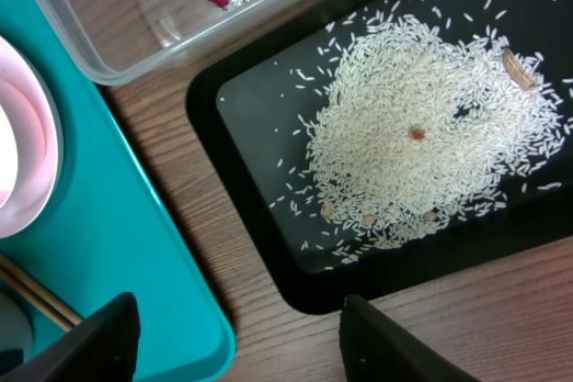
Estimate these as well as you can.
1. The black tray at (543, 25) sits on which side of the fingers, left or right?
right
2. Left or right of the claw is the teal tray at (101, 248)?
left
3. Which way, up or down in its own camera frame, should the end effector shift to point directly at the black tray at (543, 25)?
up
4. How much more forward travel do the fingers need to be level with the teal tray at (101, 248) (cm)?
19.4
